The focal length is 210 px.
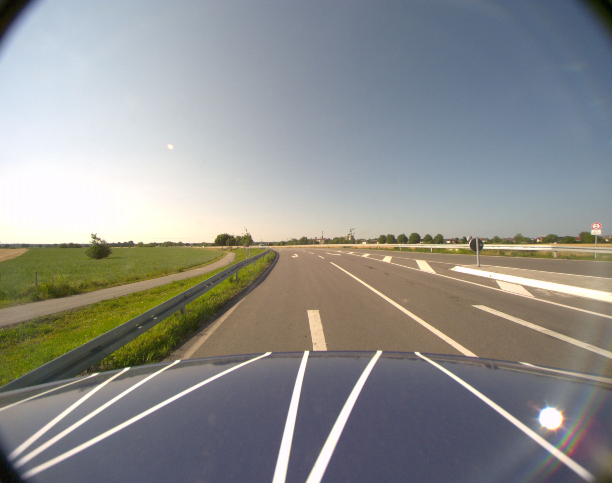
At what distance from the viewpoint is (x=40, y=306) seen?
894 cm

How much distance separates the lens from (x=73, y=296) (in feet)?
35.9

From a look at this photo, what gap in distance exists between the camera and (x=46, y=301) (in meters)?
9.78

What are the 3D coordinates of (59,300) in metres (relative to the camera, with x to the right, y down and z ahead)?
(-11.67, 2.69, 10.14)

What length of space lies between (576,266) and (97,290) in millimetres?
25014

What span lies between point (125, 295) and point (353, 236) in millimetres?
40562

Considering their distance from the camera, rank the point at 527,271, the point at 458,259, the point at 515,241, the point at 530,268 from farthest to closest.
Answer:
1. the point at 515,241
2. the point at 458,259
3. the point at 530,268
4. the point at 527,271

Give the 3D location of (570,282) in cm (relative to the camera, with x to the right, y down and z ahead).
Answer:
(782, 114, 638)

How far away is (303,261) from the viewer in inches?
636

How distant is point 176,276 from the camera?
64.4 feet

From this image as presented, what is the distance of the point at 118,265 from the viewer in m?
29.8

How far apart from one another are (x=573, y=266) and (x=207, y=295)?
51.7 ft

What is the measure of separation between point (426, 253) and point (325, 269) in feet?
41.0

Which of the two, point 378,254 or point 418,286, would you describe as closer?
point 418,286

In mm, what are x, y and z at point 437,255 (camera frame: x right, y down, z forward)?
(10659, 949, 17551)

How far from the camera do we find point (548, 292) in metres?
5.76

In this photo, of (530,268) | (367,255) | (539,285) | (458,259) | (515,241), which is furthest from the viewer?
(515,241)

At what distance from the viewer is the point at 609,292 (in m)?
5.21

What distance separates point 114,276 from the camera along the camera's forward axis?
16.8 m

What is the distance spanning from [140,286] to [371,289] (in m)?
14.7

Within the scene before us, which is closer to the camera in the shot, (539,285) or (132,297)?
(539,285)

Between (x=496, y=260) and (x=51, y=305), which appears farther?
(x=496, y=260)

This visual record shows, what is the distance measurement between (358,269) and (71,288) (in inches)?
608
